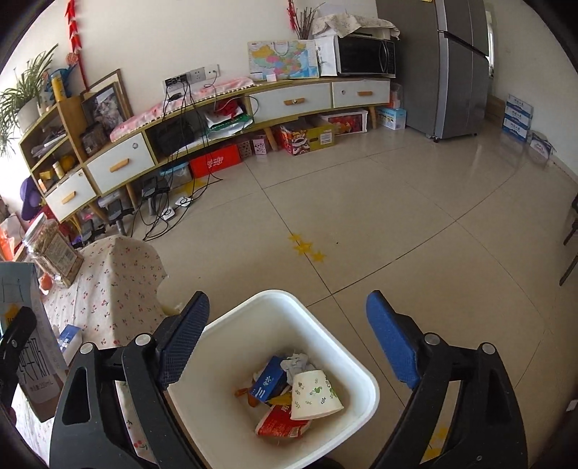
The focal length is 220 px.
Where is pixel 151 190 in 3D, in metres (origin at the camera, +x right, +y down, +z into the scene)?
(-0.698, -0.232, 0.963)

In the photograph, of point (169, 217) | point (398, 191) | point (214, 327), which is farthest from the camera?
point (169, 217)

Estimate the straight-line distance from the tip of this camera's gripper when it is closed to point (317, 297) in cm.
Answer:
46.9

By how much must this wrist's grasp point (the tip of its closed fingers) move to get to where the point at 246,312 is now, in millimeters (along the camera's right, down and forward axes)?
(-61, 70, 165)

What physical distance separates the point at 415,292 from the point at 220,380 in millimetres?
525

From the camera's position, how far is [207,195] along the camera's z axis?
1.01 m

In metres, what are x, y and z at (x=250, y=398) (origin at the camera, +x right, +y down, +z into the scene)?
(-0.082, 0.348, 0.380)

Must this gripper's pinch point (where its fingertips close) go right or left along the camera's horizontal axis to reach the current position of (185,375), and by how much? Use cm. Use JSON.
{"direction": "left", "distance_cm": 15.4}

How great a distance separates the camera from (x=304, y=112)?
1.10 metres

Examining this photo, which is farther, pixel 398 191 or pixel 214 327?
pixel 398 191

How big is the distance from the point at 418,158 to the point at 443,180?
225 millimetres

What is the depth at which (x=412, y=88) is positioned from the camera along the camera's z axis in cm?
110.9

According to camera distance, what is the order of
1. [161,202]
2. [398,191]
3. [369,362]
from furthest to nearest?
[161,202] > [398,191] > [369,362]

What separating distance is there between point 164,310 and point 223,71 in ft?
4.15

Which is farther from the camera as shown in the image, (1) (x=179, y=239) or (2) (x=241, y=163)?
(2) (x=241, y=163)

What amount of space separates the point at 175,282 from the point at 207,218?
313 mm

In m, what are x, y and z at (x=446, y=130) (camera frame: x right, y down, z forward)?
(1.055, -0.710, 1.098)

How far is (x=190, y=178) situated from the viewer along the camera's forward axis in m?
1.12

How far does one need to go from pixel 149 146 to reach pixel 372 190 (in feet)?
3.48

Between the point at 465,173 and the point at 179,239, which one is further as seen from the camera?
the point at 465,173

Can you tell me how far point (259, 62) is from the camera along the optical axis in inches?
39.82

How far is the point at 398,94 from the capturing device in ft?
3.97

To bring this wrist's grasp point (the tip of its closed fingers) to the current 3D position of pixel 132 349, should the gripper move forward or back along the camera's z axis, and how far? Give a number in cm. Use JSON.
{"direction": "back", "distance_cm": 7.2}

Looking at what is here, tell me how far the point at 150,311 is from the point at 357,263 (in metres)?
0.56

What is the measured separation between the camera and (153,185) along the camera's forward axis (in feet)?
3.21

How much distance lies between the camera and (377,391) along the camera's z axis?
18.7 centimetres

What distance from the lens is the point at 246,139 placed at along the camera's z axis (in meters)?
1.17
